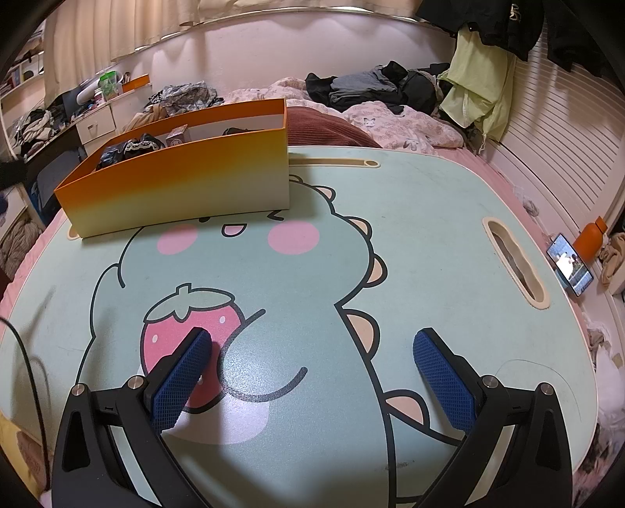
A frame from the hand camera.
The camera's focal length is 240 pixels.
What's the distance from my viewpoint to the spot at (375,132)? No need to be exact.

Around 25 in

Give me the difference in range between the spot at (363,97) and the spot at (191,371), the first being farther. No need to be exact.

Around 29 in

Let me check the distance from the pale green lap table @ (430,203) to the spot at (171,170). No need to be exact.

Around 9 in

Camera-wise, the spot at (235,75) or the pale green lap table @ (430,203), which is closer?

The pale green lap table @ (430,203)

Estimate the distance that separates the spot at (235,75) and the spot at (447,427). No need to be exact.

Around 61 in

